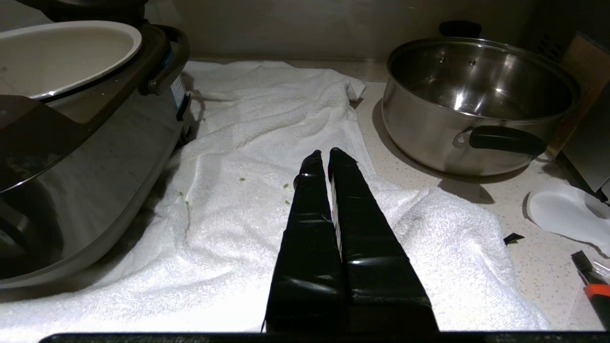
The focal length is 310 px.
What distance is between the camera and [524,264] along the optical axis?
12.54 inches

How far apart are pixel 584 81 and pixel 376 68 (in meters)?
0.325

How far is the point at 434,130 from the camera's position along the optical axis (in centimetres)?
36.9

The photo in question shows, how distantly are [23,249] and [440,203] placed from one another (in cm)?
36.2

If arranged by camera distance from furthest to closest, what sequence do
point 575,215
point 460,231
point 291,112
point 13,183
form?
point 291,112 > point 575,215 > point 460,231 > point 13,183

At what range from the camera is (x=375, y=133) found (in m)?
0.470

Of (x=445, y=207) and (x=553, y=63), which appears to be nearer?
(x=445, y=207)

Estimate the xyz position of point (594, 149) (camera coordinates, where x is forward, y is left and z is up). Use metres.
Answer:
(0.365, -0.347, 0.027)

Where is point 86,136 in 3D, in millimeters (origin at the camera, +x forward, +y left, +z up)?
(256, 187, 29)

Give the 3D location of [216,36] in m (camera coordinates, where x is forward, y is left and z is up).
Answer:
(0.632, 0.187, 0.282)

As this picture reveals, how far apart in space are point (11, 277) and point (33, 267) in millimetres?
18

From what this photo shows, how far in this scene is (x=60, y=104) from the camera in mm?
267

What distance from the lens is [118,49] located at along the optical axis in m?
0.421

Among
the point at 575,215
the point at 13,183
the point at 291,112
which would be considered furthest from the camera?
the point at 291,112

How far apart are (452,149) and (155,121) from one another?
0.358 meters

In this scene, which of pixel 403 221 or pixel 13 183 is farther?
pixel 403 221

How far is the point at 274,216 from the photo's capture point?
366 millimetres

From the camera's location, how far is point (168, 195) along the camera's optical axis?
0.390 m

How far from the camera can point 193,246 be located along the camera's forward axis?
1.121 ft

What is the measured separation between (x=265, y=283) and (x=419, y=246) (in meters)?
0.151

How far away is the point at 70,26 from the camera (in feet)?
1.341

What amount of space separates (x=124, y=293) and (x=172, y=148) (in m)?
0.185

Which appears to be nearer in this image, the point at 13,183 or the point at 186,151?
the point at 13,183
